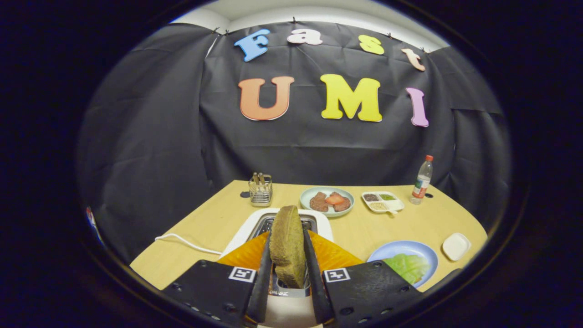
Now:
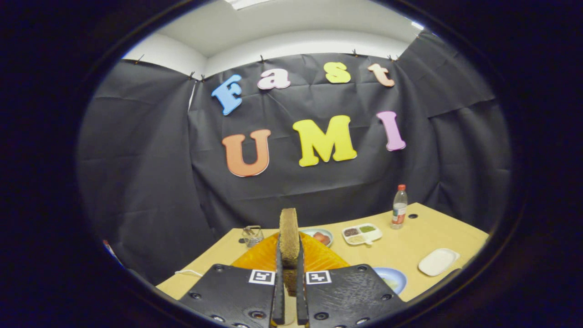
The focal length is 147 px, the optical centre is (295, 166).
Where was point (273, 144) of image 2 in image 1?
[296, 91]
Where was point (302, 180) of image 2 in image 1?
[321, 132]
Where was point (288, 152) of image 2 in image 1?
[311, 102]
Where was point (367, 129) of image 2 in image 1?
[394, 99]
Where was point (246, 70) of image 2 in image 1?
[275, 27]
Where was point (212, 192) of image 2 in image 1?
[216, 138]
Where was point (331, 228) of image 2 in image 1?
[349, 190]
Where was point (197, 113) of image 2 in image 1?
[215, 60]
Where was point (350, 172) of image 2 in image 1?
[373, 135]
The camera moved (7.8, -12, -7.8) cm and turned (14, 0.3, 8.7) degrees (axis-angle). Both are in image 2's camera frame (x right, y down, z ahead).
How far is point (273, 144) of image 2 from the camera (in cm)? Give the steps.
Same point in image 1: (296, 91)
Lens distortion: too large to triangulate
Depth by eye ≈ 85.2 cm
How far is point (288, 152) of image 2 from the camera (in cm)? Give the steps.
Same point in image 1: (311, 102)
Lens distortion: too large to triangulate
Depth by eye ≈ 84.7 cm
